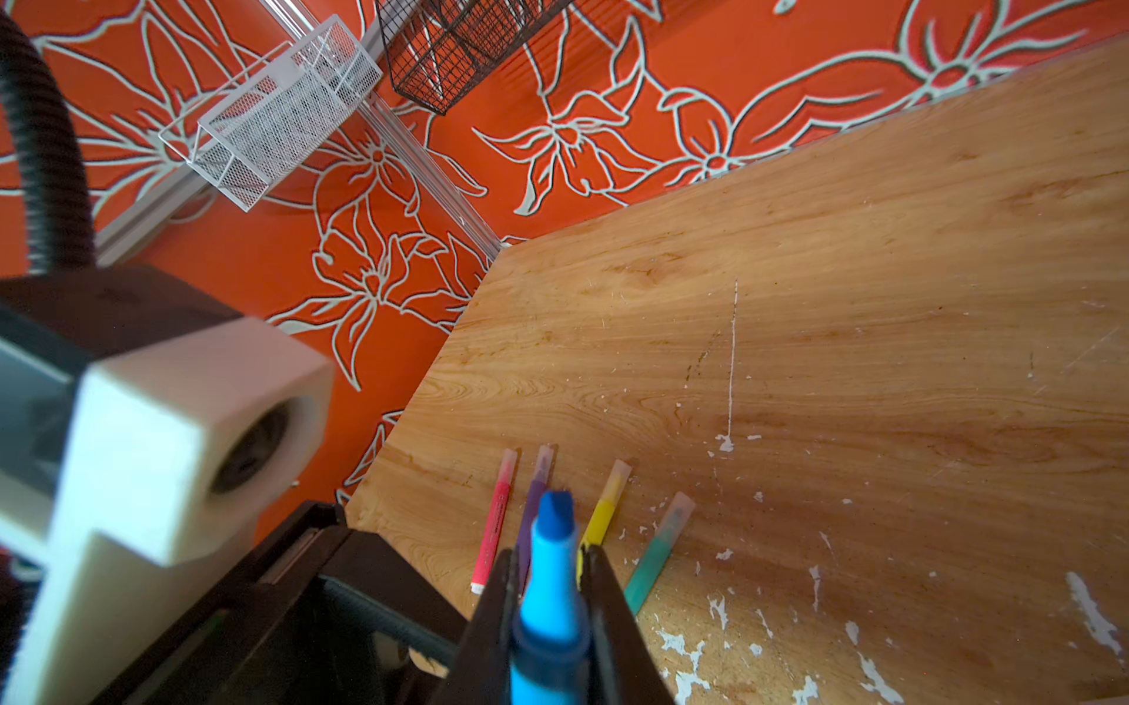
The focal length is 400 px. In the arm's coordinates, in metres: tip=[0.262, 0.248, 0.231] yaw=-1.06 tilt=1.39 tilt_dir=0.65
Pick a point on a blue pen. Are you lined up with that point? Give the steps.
Blue pen: pixel (550, 625)
Where the gripper would land if lowered vertically: below the picture
Error right in the picture ≈ 0.011 m
Error up in the picture ≈ -0.017 m, after correcting for the viewing angle (in raw pixels, the point is above the landing spot)
Picture right, in the arm's axes = (cos(yaw), sin(yaw)) = (cos(-1.06), sin(-1.06)) = (0.489, -0.872)
Picture up, in the arm's axes = (-sin(yaw), cos(yaw)) = (0.872, 0.489)
Move = error right × picture right + error up × picture up = 0.011 × (0.489, -0.872) + (-0.017) × (0.872, 0.489) = (-0.009, -0.018) m
Goal = tip + move = (0.262, 0.248) + (-0.009, -0.018) = (0.253, 0.230) m
Distance to move = √((-0.009)² + (-0.018)²) = 0.02012 m
Lined up (within 0.02 m)? 0.02012 ≥ 0.02, so no
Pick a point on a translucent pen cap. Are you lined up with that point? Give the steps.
Translucent pen cap: pixel (676, 517)
Where the gripper would land if lowered vertically: below the picture
Error right in the picture ≈ -0.040 m
Error up in the picture ≈ 0.112 m
Picture right, in the arm's axes = (cos(yaw), sin(yaw)) = (cos(-1.06), sin(-1.06)) = (0.489, -0.872)
Picture up, in the arm's axes = (-sin(yaw), cos(yaw)) = (0.872, 0.489)
Move = error right × picture right + error up × picture up = -0.040 × (0.489, -0.872) + 0.112 × (0.872, 0.489) = (0.078, 0.090) m
Goal = tip + move = (0.262, 0.248) + (0.078, 0.090) = (0.340, 0.338) m
Distance to move = √(0.078² + 0.090²) = 0.119 m
Lined up (within 0.02 m)? 0.119 ≥ 0.02, so no
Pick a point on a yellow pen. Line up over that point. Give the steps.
Yellow pen: pixel (617, 480)
Where the gripper would land if lowered vertically: below the picture
Error right in the picture ≈ -0.083 m
Error up in the picture ≈ 0.157 m
Picture right, in the arm's axes = (cos(yaw), sin(yaw)) = (cos(-1.06), sin(-1.06)) = (0.489, -0.872)
Picture up, in the arm's axes = (-sin(yaw), cos(yaw)) = (0.872, 0.489)
Move = error right × picture right + error up × picture up = -0.083 × (0.489, -0.872) + 0.157 × (0.872, 0.489) = (0.096, 0.149) m
Goal = tip + move = (0.262, 0.248) + (0.096, 0.149) = (0.358, 0.397) m
Distance to move = √(0.096² + 0.149²) = 0.177 m
Lined up before moving (within 0.02 m)? 0.177 ≥ 0.02, so no
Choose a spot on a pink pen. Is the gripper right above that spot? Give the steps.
Pink pen: pixel (503, 486)
Where the gripper would land if lowered vertically: below the picture
Error right in the picture ≈ -0.217 m
Error up in the picture ≈ 0.198 m
Picture right, in the arm's axes = (cos(yaw), sin(yaw)) = (cos(-1.06), sin(-1.06)) = (0.489, -0.872)
Picture up, in the arm's axes = (-sin(yaw), cos(yaw)) = (0.872, 0.489)
Move = error right × picture right + error up × picture up = -0.217 × (0.489, -0.872) + 0.198 × (0.872, 0.489) = (0.067, 0.286) m
Goal = tip + move = (0.262, 0.248) + (0.067, 0.286) = (0.329, 0.534) m
Distance to move = √(0.067² + 0.286²) = 0.294 m
Lined up (within 0.02 m)? 0.294 ≥ 0.02, so no
